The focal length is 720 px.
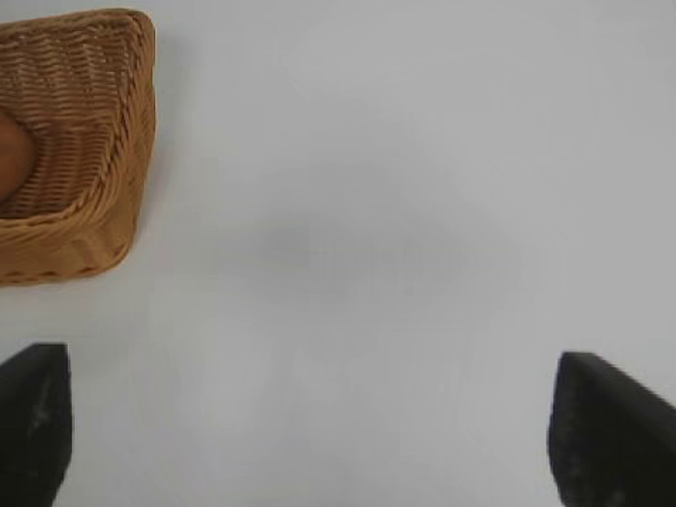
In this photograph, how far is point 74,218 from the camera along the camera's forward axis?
38.7 cm

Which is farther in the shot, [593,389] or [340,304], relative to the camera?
[340,304]

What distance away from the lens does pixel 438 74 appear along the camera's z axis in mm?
543

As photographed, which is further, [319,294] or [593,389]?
[319,294]

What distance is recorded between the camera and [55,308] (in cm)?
42.4

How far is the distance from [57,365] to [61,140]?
440mm

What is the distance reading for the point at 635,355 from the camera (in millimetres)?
386

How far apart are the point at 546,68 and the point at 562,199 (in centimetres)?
13.3

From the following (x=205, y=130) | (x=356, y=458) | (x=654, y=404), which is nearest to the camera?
(x=654, y=404)

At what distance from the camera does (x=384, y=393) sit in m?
0.379

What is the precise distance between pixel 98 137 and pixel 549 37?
35.2cm

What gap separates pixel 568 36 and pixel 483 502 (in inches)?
14.75

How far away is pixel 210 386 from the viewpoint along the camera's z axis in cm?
38.7

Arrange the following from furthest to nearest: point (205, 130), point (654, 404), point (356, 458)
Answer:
point (205, 130) → point (356, 458) → point (654, 404)

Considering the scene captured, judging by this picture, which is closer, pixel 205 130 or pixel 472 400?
pixel 472 400

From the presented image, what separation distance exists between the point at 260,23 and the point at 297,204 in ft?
0.705

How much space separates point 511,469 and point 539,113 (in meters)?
0.260

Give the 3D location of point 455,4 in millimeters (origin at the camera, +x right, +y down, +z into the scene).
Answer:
(98, -208, 600)

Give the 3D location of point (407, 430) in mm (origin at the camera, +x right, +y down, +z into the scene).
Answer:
(34, 87, 366)

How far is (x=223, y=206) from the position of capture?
0.467 m

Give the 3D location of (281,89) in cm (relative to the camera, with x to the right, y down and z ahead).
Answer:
(-4.3, -12.4, 54.1)

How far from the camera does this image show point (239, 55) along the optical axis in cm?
57.3

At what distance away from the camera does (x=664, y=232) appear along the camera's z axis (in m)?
0.436
